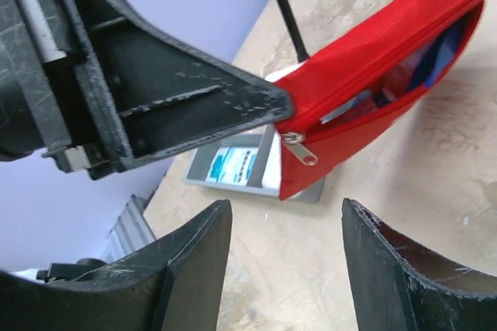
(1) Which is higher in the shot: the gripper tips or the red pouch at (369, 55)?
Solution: the red pouch at (369, 55)
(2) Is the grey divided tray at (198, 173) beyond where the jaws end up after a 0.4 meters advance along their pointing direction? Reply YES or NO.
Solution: NO
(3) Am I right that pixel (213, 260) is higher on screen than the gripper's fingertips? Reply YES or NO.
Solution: NO
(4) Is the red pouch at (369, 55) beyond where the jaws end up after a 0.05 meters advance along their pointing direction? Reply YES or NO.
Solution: YES
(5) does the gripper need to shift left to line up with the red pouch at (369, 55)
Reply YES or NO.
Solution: NO
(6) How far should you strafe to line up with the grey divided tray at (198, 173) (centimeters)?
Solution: 12.7 to the left
